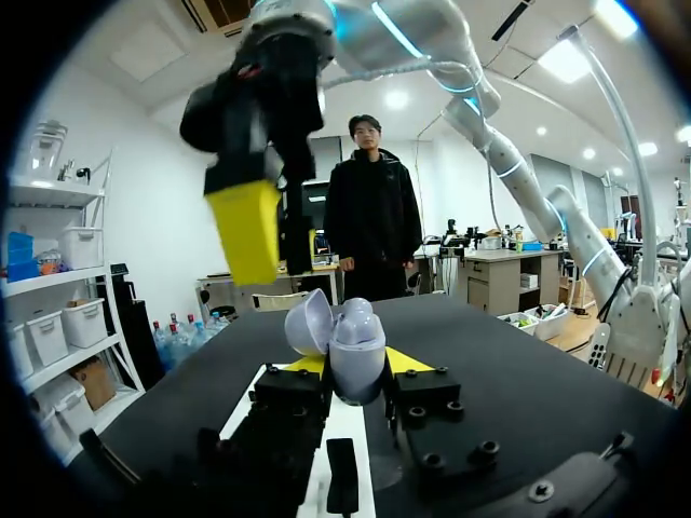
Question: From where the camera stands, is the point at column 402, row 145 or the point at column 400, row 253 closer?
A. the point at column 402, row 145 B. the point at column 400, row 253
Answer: B. the point at column 400, row 253

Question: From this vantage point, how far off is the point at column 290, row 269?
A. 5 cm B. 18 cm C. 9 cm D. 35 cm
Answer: B. 18 cm

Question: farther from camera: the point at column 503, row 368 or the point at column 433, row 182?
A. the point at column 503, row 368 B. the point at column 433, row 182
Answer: B. the point at column 433, row 182

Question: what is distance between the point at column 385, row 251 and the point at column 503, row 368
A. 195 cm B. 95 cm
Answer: B. 95 cm

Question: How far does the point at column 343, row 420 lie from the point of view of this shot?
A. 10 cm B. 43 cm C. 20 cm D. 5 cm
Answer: C. 20 cm

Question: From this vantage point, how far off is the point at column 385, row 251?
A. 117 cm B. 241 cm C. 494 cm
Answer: A. 117 cm

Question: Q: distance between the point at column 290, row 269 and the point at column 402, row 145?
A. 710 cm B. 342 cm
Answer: B. 342 cm

